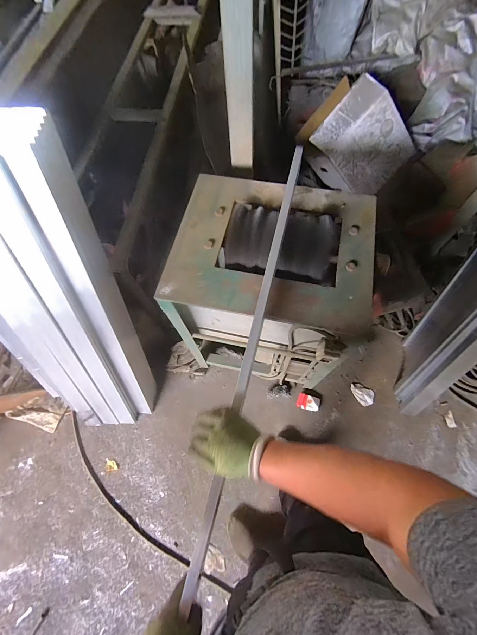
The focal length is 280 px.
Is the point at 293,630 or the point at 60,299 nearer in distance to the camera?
the point at 293,630

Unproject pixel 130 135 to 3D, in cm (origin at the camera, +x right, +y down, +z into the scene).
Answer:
(-51.5, -86.6, 134.0)

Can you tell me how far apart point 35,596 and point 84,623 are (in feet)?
0.743

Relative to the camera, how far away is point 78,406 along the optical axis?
122.0 cm

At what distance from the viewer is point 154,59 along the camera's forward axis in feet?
5.384

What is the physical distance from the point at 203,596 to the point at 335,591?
1.041 m

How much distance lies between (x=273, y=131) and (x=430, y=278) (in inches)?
49.07

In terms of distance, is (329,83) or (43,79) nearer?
(43,79)

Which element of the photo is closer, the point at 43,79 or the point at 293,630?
the point at 293,630

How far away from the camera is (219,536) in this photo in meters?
1.157

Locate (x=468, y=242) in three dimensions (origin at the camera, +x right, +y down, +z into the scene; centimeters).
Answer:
(113.7, -37.2, 139.4)

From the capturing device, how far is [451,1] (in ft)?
4.715

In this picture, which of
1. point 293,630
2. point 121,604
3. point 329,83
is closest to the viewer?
point 293,630

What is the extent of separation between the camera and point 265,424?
1.312 metres

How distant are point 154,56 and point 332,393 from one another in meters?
2.131

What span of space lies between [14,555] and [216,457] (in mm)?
1270

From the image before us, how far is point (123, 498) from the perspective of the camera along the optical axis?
121.2 cm

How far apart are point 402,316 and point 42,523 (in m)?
1.896

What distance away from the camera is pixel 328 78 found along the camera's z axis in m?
1.484

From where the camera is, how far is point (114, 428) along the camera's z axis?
1316 mm

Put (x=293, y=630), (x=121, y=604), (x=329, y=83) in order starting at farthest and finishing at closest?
(x=329, y=83) > (x=121, y=604) > (x=293, y=630)

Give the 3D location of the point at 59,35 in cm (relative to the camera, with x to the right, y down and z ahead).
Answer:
(-79.3, -124.8, 124.5)

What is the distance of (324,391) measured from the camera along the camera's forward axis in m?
1.358
